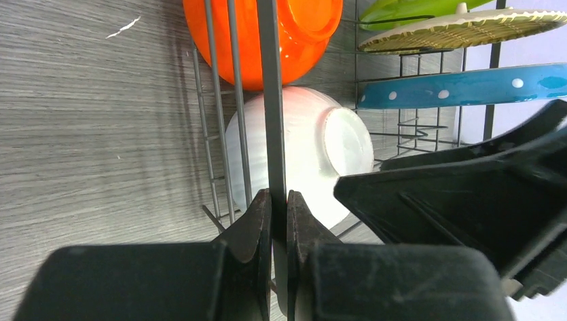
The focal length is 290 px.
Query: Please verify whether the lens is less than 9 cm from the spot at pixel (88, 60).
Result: no
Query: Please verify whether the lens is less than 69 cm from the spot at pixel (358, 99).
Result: yes
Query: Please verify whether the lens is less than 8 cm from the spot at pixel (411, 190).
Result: no
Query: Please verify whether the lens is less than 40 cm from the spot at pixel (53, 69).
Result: yes
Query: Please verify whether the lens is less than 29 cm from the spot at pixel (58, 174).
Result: yes
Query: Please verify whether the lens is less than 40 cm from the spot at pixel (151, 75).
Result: yes
